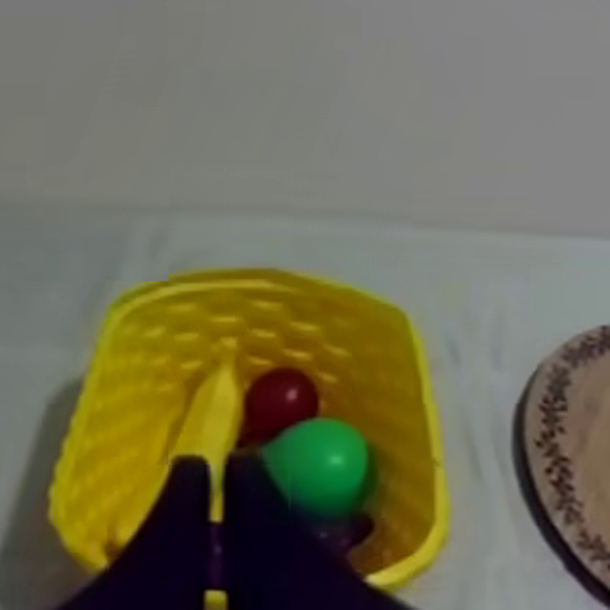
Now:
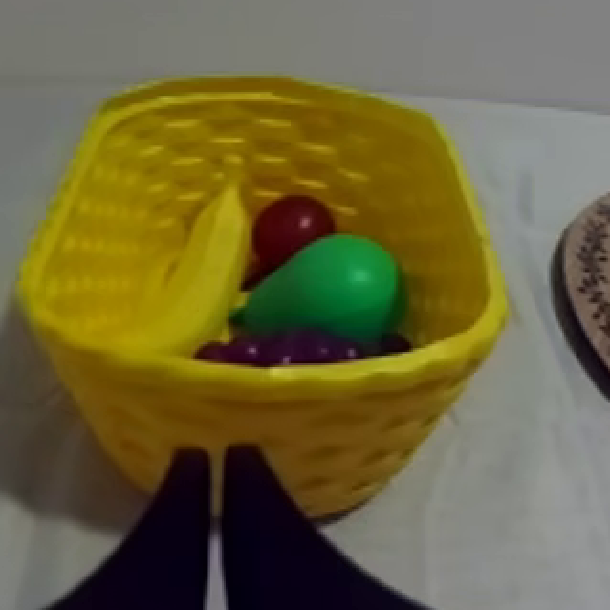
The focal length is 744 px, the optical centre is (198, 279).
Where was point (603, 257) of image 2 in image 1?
[563, 406]
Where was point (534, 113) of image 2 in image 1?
[515, 239]
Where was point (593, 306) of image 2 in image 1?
[547, 461]
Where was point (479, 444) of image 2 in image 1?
[432, 596]
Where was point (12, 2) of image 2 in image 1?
[22, 129]
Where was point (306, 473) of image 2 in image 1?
out of view
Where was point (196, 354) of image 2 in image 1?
hidden
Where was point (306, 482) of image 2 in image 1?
out of view
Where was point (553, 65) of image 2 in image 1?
[535, 192]
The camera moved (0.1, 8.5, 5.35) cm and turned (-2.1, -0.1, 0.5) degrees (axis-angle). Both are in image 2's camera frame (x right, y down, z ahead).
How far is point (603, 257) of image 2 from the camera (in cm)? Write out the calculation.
Match in image 1: (563, 406)
Lens distortion: too large to triangulate
Depth by eye ~ 42.2 cm
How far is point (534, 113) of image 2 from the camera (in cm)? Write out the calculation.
Match in image 1: (515, 239)
Lens distortion: too large to triangulate
Depth by eye ~ 60.9 cm
